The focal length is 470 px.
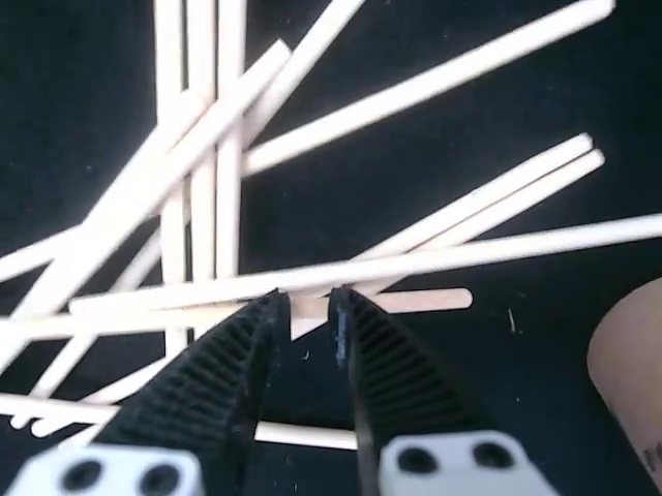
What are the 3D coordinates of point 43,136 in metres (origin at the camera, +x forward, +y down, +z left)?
(0.127, -0.030, 0.081)

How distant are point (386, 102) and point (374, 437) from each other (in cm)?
8.2

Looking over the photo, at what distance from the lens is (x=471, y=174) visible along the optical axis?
0.425 ft

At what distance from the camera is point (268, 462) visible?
0.168m

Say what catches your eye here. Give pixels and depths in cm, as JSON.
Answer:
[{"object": "cup", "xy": [630, 362], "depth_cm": 12.8}, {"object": "crossing chopstick", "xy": [414, 262], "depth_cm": 12.9}]

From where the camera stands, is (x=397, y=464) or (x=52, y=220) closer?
(x=397, y=464)

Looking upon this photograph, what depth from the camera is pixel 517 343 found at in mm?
149

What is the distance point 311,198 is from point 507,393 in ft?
0.302

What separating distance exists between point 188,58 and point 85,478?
0.314 feet

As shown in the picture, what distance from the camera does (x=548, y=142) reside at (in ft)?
0.415

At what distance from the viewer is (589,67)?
0.393 feet

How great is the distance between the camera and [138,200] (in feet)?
0.413

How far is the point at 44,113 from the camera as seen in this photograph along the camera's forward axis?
125 millimetres

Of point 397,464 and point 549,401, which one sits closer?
point 397,464

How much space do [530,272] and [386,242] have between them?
4.4cm

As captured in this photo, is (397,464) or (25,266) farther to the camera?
(25,266)

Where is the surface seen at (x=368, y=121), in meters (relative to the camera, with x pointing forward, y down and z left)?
(0.124, -0.034, -0.007)

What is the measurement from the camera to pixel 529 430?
6.35 inches
